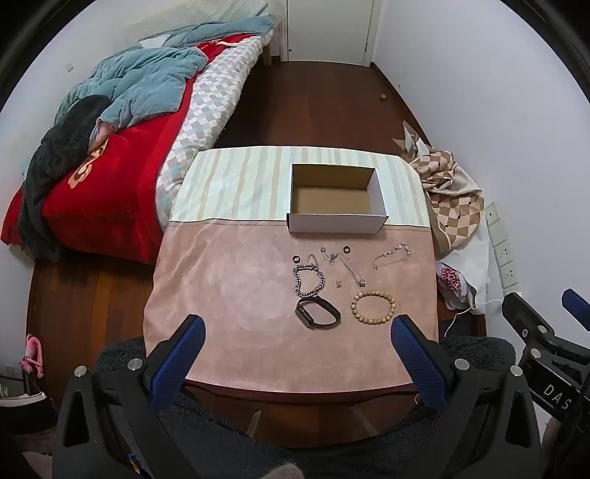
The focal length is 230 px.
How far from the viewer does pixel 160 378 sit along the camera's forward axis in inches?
2.42

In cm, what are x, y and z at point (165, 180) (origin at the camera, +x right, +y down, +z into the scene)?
(-31.3, -16.6, 45.6)

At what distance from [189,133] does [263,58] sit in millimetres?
1839

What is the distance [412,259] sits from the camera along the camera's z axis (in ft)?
1.351

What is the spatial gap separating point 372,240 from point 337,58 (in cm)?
230.8

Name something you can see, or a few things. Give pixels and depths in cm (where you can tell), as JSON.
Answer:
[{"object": "thin necklace", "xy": [349, 266]}, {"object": "bed", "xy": [110, 177], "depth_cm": 43.1}, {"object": "thin chain bracelet", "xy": [391, 254]}, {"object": "chunky silver chain bracelet", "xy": [308, 282]}, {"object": "cloth-covered table", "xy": [229, 279], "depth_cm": 39.3}, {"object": "open white cardboard box", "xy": [336, 223], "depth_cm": 39.7}]

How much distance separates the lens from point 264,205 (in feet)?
1.497

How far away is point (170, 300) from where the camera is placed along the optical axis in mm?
370

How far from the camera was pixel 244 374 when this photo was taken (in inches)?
12.89

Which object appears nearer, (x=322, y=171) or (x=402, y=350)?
(x=402, y=350)

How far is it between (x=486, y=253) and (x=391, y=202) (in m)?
0.598

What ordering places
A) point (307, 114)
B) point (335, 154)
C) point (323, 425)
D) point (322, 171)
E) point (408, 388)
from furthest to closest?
point (307, 114) > point (323, 425) > point (335, 154) > point (322, 171) > point (408, 388)

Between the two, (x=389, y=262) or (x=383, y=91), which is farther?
(x=383, y=91)

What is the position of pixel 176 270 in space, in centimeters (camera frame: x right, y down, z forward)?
(-23.4, 4.0, 39.3)

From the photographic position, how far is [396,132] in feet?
4.050

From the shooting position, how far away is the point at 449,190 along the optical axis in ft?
2.414

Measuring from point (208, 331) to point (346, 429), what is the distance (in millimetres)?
669

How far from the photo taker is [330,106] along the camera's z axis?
1.318 m
